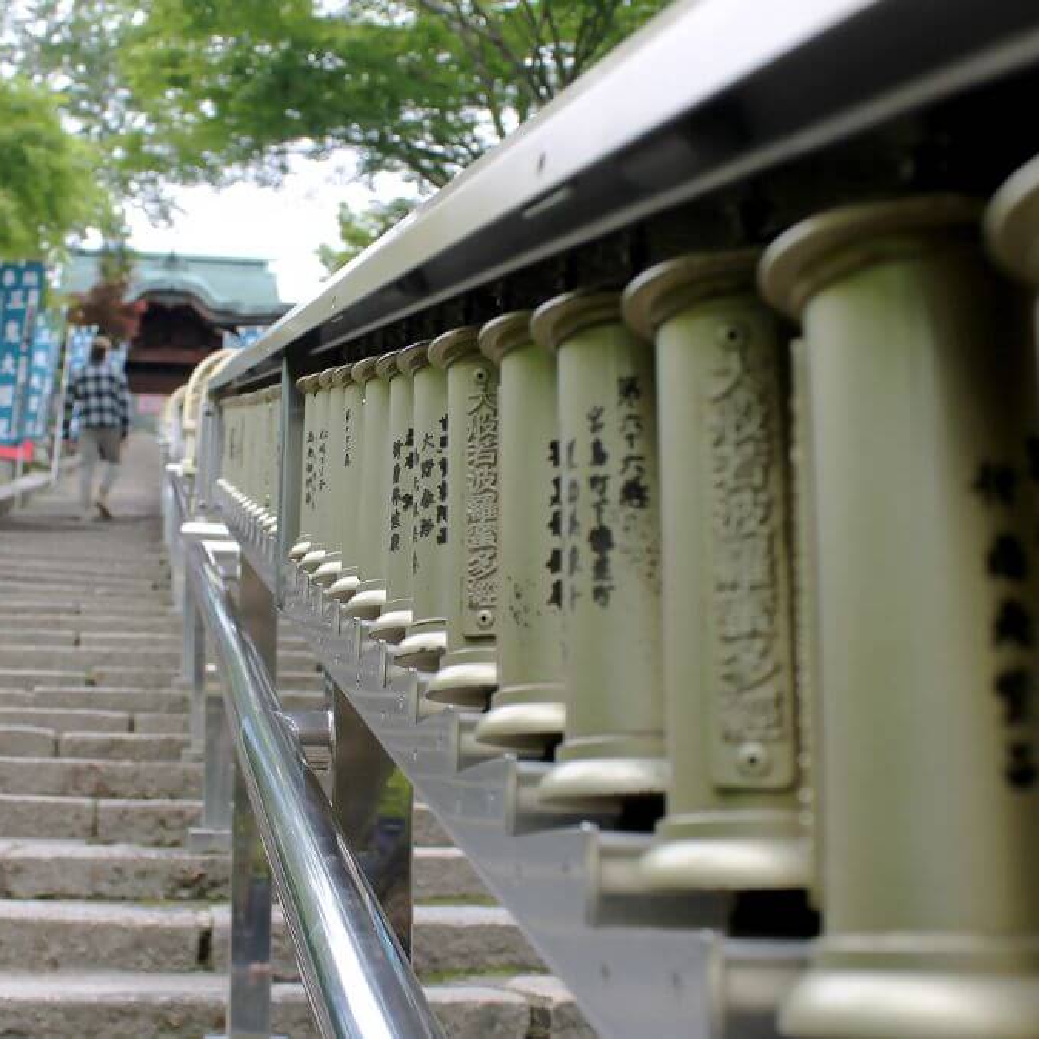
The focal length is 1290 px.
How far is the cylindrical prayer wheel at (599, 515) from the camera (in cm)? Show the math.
Endpoints: (592, 290), (605, 798)
Actual size ~ 29.8 cm
Size in the image = sqrt((605 - 592)**2 + (798 - 290)**2) = 508 px
Depth = focal length * actual size / size in the image = 1290 * 29.8 / 508 = 75.7 cm
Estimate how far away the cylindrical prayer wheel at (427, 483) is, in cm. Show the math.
Endpoints: (442, 335), (421, 670)
Actual size ~ 30.0 cm
Size in the image = sqrt((442 - 421)**2 + (670 - 335)**2) = 336 px
Depth = focal length * actual size / size in the image = 1290 * 30.0 / 336 = 115.2 cm
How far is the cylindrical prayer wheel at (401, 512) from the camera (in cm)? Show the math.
Endpoints: (414, 345), (391, 646)
Actual size ~ 29.3 cm
Size in the image = sqrt((414 - 391)**2 + (646 - 345)**2) = 302 px
Depth = focal length * actual size / size in the image = 1290 * 29.3 / 302 = 125.2 cm
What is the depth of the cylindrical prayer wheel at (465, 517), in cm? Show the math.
Endpoints: (463, 326), (461, 706)
Actual size ~ 30.5 cm
Size in the image = sqrt((463 - 461)**2 + (706 - 326)**2) = 380 px
Depth = focal length * actual size / size in the image = 1290 * 30.5 / 380 = 103.5 cm
